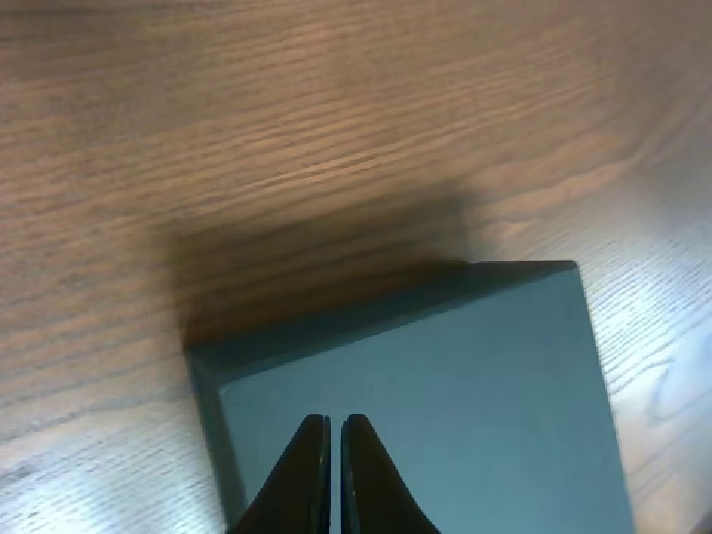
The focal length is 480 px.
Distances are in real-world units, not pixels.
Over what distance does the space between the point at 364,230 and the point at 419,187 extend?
0.051 metres

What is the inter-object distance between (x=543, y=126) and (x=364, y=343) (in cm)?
26.2

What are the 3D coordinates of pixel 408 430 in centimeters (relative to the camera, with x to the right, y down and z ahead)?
(2.3, 7.2, 21.2)

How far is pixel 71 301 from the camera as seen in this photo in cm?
22.6

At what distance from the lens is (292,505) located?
6.0cm

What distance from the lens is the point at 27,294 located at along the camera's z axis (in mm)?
217

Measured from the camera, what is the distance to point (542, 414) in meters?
0.250

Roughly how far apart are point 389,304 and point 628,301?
0.897 ft

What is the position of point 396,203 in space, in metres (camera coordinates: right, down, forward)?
(0.026, -0.041, 0.313)

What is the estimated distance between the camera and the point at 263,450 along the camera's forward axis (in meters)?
0.183

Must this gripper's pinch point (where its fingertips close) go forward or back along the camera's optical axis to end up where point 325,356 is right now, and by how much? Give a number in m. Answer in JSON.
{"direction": "forward", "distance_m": 0.099}

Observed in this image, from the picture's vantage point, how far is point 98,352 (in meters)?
0.232

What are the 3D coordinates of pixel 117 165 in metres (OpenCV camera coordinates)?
(-0.120, -0.051, 0.236)

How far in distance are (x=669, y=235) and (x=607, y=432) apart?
10.15 inches

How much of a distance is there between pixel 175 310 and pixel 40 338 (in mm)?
63

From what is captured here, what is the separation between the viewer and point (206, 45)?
25.6cm

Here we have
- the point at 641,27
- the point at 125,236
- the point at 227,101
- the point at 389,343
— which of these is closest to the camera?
the point at 389,343

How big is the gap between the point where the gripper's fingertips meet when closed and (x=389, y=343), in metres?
0.114

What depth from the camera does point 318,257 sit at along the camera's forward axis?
0.287 metres

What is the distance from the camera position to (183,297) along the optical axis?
25.1cm

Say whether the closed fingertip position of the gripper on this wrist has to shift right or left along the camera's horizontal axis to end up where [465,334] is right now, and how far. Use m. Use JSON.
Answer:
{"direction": "right", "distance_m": 0.056}

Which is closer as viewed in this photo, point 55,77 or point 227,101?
point 55,77

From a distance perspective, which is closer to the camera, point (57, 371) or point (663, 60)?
point (57, 371)

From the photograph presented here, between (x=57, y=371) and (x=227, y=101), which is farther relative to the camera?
(x=227, y=101)

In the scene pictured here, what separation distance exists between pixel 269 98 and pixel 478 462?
22.1 centimetres

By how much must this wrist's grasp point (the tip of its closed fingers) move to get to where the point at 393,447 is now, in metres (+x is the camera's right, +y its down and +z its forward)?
(0.022, 0.044, 0.113)

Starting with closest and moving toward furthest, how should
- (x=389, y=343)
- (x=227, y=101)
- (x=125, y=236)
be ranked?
(x=389, y=343) < (x=125, y=236) < (x=227, y=101)
